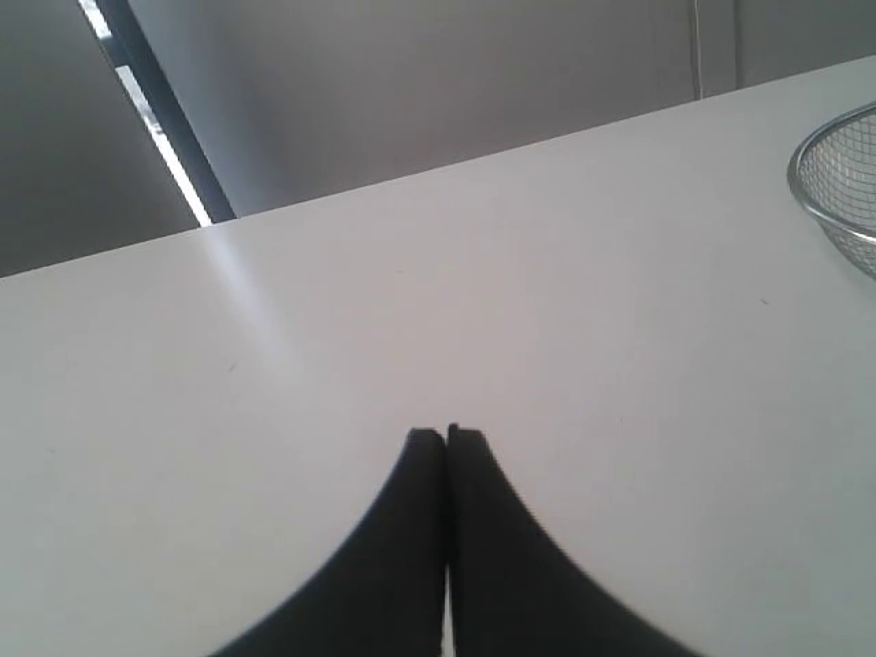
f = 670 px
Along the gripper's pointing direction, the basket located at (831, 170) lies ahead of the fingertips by 34 centimetres.
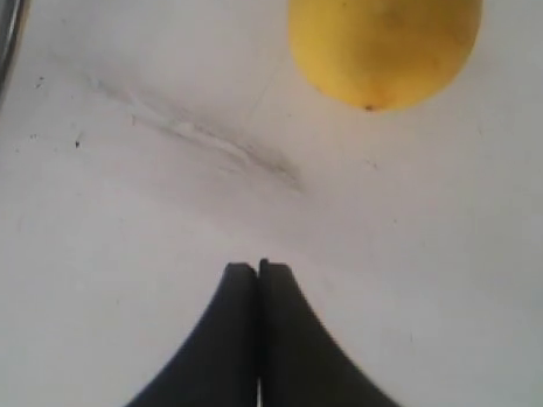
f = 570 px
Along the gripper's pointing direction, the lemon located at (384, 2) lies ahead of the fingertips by 5 centimetres.
